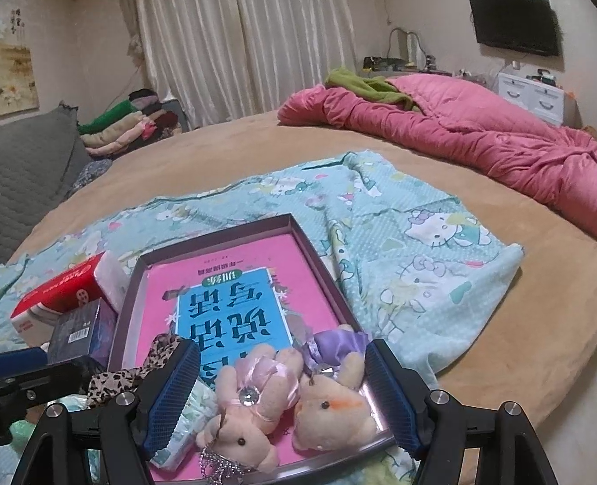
Prompt: Any idea how far the leopard-print cloth at (123, 377) is from the pink quilt at (466, 141)?
Response: 72.1 cm

Prompt: Depth check: is the teal cartoon-print sheet at (422, 251) in front of the surface at (124, 264) from the camera's point of view? Write 1 for yes and 0 for no.
Response: 1

Prompt: Let me know the depth of the shallow purple-rimmed tray at (220, 237).
Response: 36.6 cm

Prompt: From the camera, how far is the leopard-print cloth at (123, 377)?
Response: 14.2 cm

Prompt: need distance the teal cartoon-print sheet at (422, 251) to the surface at (124, 264)
Response: 46.4 cm

Prompt: For this image, is the pink quilt at (466, 141) less than 100 cm away from the camera? Write 1 for yes and 0 for no.
Response: 1

